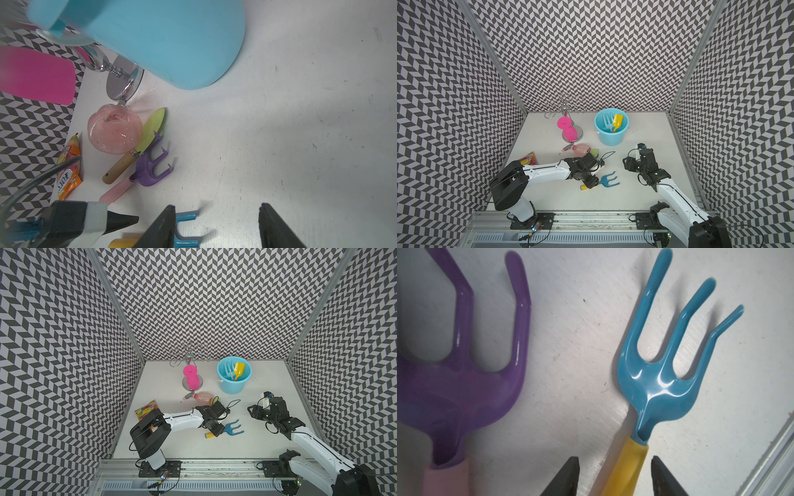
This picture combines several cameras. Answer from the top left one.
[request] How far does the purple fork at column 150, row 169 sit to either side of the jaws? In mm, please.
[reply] 113 millimeters left.
